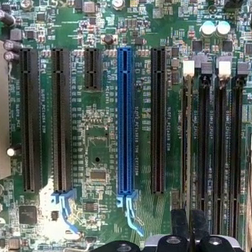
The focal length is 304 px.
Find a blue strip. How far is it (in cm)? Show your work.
Position in the image: (125, 122)
Edge pixels: (126, 46), (126, 196)
Size in pixels = 196 - 46 = 150 px
Actual size ≈ 9.0 cm
Depth = focal length · actual size / size in pixels = 304 · 9.0 / 150 = 18.2 cm
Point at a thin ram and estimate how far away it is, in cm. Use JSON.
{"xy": [187, 141], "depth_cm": 18.7}
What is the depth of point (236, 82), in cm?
17.8
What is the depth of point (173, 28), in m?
0.188
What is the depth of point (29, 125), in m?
0.183
